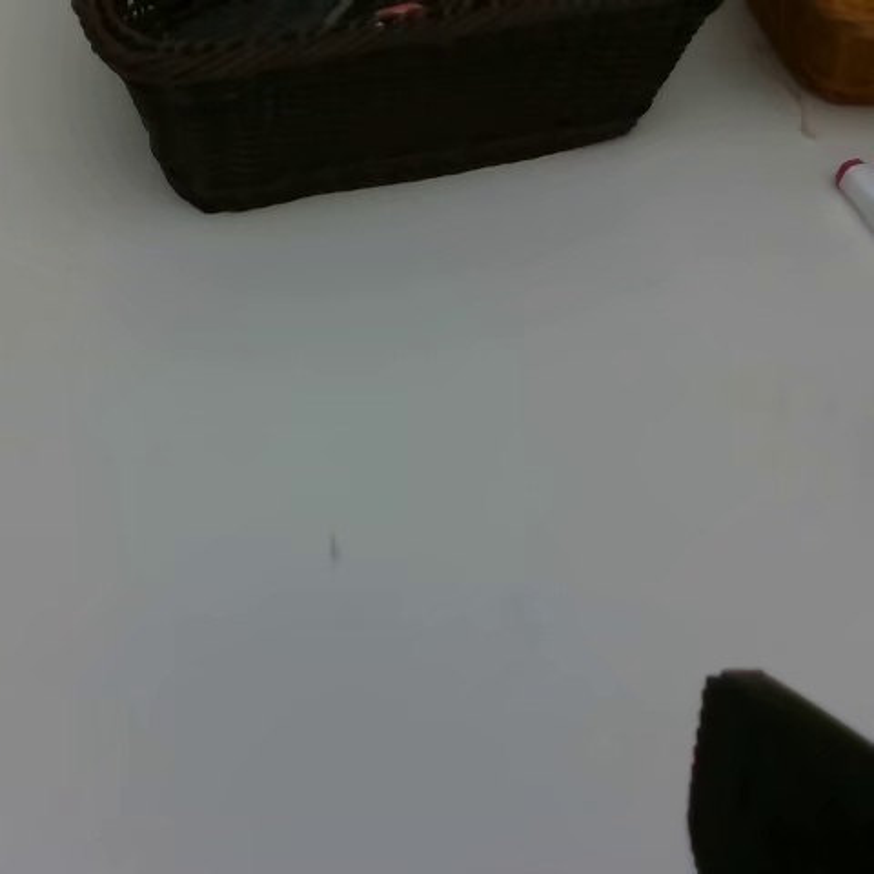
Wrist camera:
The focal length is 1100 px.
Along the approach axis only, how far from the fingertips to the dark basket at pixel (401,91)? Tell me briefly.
Still 38.8 centimeters.
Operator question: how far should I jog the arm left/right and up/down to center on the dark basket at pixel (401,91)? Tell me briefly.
Move 4.1 centimeters to the right and 2.9 centimeters up.
